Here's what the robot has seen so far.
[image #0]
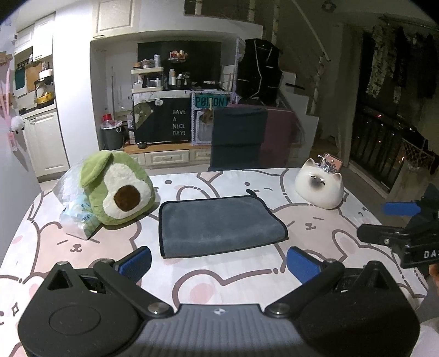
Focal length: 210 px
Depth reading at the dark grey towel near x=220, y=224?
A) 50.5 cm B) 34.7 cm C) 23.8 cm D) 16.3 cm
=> A)
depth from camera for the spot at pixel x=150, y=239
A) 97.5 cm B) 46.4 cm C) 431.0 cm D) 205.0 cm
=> B)
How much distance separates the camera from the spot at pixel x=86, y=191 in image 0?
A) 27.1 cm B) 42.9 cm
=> B)
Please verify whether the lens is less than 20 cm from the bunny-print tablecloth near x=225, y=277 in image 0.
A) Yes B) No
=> B)
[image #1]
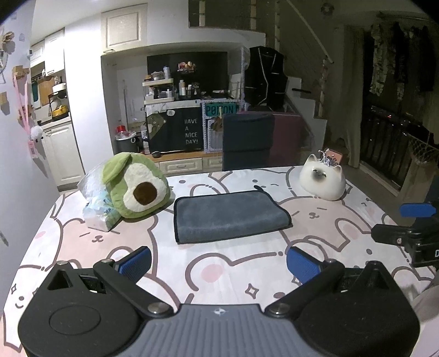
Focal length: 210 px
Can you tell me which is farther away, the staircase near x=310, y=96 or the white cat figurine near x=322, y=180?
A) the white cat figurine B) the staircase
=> B)
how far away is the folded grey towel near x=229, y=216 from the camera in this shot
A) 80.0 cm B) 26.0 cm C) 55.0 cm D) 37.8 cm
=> C)
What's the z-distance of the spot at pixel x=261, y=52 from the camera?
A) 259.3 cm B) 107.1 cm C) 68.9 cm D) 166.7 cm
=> D)
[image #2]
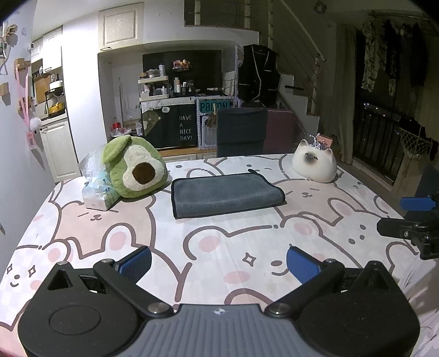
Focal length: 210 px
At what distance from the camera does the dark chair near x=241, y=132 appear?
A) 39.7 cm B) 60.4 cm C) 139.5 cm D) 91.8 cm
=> C)
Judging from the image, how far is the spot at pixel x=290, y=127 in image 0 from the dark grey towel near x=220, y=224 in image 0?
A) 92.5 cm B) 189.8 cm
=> B)
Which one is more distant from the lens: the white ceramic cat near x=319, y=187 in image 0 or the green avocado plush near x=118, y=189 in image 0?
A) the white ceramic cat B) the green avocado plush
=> A)
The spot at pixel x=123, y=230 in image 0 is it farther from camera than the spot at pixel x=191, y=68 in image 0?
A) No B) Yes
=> A)
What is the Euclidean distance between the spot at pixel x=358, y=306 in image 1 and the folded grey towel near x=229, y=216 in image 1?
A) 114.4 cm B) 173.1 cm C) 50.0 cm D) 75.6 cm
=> C)
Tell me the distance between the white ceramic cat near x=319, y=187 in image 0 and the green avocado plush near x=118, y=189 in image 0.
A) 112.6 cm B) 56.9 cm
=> B)
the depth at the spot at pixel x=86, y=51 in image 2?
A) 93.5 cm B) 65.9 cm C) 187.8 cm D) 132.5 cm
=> D)
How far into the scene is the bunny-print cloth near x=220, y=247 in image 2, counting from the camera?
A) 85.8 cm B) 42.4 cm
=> B)
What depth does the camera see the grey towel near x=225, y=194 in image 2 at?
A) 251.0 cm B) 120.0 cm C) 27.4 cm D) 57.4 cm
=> D)
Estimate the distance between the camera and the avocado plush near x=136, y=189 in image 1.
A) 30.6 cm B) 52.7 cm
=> B)
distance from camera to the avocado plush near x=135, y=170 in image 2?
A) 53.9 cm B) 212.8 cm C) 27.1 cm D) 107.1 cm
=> A)
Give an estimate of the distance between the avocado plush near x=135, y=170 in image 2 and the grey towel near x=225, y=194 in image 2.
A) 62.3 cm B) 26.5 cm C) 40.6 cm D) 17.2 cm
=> B)
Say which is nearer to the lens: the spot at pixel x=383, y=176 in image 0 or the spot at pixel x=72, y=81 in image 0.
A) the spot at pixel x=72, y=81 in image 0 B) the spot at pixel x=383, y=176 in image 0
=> A)
